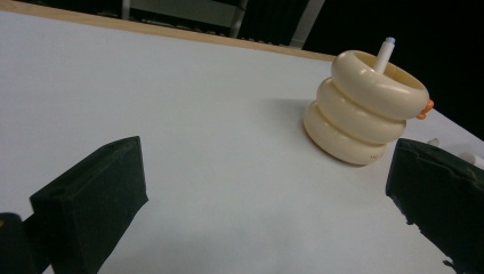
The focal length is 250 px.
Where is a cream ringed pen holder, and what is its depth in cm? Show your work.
Location: (363, 106)
Edges: (320, 85), (402, 132)
Apparent size = sqrt((402 - 320)^2 + (132 - 85)^2) = 95 px
Actual size ≈ 9.7 cm
Distance from the camera = focal length * actual size / apparent size = 250 * 9.7 / 95 = 25.5 cm
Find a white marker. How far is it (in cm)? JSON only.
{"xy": [388, 43], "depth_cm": 26.8}
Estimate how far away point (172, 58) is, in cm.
33.5
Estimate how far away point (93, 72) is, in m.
0.26
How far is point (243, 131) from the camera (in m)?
0.26
